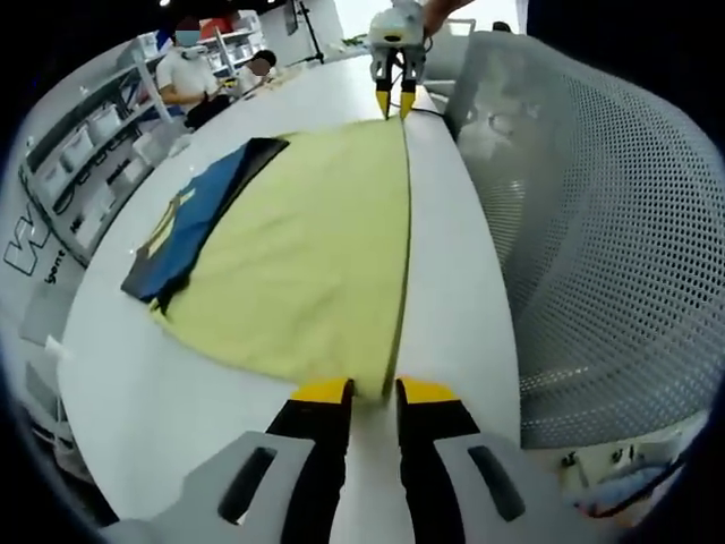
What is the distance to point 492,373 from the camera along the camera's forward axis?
0.115m

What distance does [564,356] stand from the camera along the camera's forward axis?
0.092 m

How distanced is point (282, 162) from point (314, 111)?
232mm

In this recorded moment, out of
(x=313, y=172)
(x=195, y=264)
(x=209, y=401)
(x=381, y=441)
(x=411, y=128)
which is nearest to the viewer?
(x=381, y=441)

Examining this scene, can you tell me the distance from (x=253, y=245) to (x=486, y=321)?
0.668 feet

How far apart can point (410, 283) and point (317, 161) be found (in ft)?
0.679

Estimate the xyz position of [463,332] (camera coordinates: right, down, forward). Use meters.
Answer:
(0.058, 0.037, 0.133)

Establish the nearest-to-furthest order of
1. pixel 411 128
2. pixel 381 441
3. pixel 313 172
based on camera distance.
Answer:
1. pixel 381 441
2. pixel 313 172
3. pixel 411 128

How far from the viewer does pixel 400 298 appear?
0.497 feet

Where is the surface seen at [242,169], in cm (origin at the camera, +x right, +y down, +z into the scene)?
(-18.4, -15.1, 30.1)

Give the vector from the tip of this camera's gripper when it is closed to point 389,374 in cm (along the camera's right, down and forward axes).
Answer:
(1.5, 0.8, 0.2)

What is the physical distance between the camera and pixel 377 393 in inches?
4.76

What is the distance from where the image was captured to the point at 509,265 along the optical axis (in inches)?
6.22

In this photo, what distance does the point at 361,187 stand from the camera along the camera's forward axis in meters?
0.223

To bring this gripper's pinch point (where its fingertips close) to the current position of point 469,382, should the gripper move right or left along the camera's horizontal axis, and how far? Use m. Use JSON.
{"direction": "right", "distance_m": 0.060}

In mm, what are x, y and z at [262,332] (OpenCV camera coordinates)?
(-74, 43, 155)

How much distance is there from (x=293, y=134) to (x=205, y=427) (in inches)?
16.64

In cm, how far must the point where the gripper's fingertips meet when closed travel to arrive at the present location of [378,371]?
1.2

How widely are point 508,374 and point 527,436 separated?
0.044 m

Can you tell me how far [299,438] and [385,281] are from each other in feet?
0.374

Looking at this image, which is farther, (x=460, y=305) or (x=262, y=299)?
(x=262, y=299)

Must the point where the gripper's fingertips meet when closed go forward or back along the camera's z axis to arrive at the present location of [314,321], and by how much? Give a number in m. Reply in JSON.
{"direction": "forward", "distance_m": 0.028}

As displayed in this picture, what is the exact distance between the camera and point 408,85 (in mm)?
278

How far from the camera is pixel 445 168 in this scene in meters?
0.225

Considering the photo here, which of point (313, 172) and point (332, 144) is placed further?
point (332, 144)

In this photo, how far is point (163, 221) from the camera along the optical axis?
0.306m
